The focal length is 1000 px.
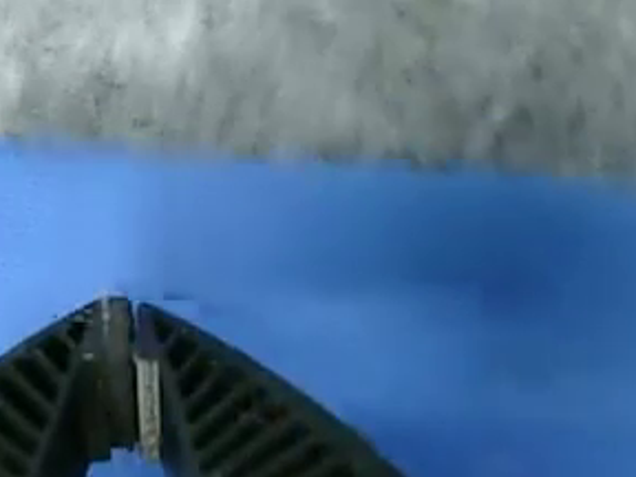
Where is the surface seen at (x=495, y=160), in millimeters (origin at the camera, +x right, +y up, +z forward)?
(25, 11, 148)

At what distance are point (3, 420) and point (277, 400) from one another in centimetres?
2.9

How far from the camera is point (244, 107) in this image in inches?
5.51

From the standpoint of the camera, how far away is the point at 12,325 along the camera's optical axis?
0.145 metres

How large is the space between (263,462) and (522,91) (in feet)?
0.230

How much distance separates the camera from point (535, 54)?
141 millimetres

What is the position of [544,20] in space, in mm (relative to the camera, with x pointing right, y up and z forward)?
(30, 29, 139)

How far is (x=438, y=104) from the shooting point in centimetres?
14.4

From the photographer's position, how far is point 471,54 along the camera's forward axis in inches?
5.52

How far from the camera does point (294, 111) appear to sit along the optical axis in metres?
0.141

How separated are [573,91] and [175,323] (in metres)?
0.065

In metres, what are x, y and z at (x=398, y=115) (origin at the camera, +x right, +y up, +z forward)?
(0.011, 0.017, 0.144)

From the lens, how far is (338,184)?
0.471 feet

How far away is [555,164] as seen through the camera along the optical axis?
150mm

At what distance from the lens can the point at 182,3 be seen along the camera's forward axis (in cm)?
13.1
